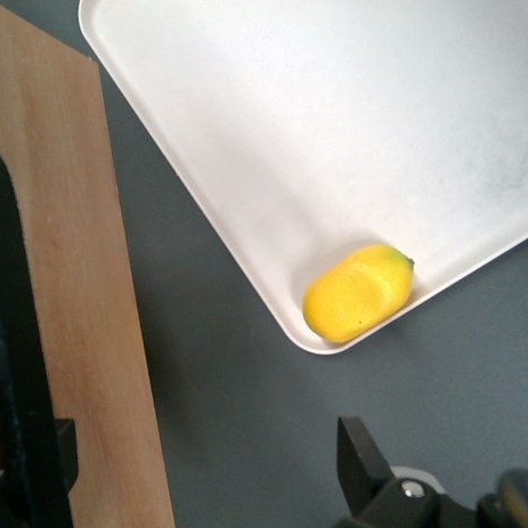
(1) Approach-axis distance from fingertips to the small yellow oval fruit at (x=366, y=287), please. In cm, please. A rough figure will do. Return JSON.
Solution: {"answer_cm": 14}
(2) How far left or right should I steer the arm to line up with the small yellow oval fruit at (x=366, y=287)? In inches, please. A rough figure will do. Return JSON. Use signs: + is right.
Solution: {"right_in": 4}
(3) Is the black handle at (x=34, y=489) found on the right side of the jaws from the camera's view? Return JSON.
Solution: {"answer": false}
